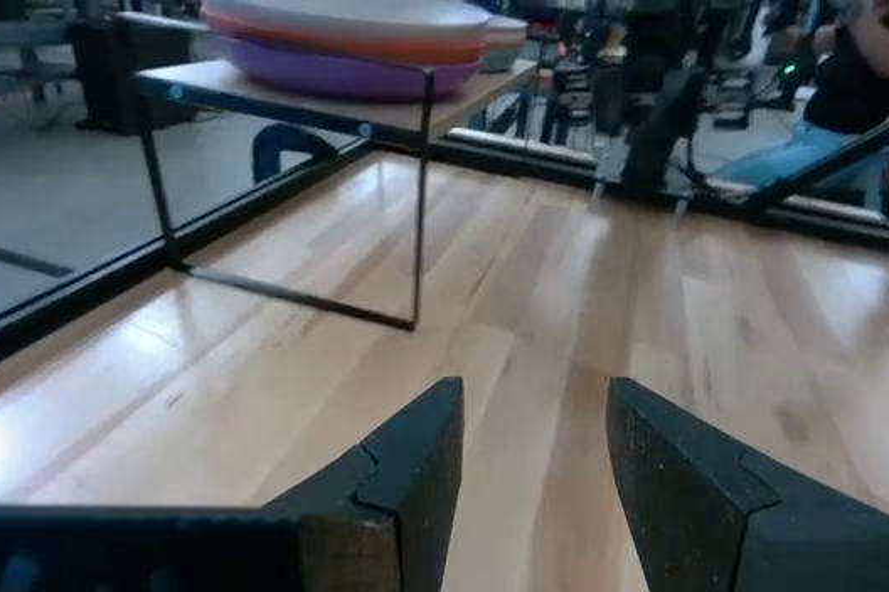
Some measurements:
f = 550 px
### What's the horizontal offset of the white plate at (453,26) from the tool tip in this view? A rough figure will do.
left: 4 centimetres

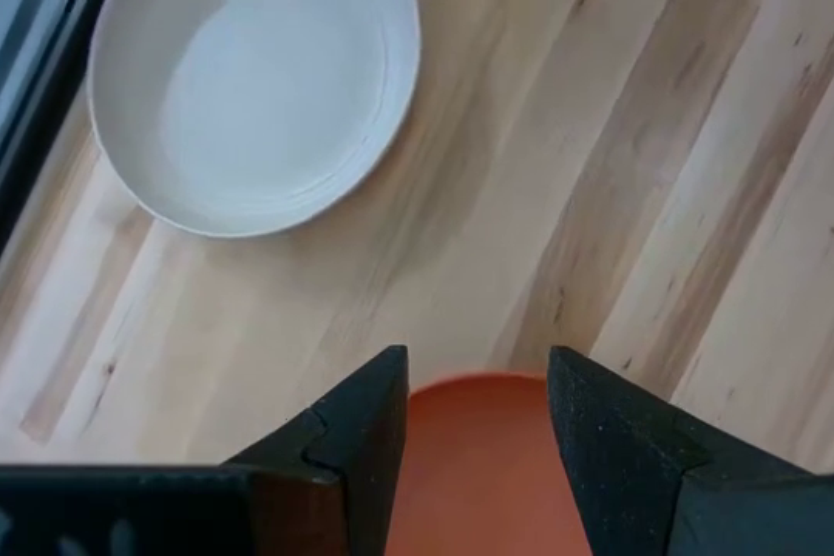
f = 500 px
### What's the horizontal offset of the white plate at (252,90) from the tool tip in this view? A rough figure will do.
left: 12 centimetres

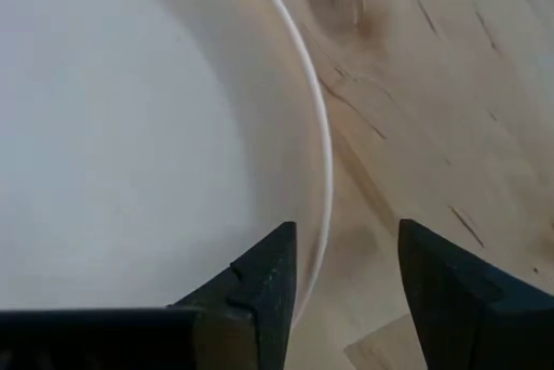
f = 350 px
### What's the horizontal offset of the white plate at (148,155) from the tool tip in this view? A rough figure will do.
left: 7 centimetres

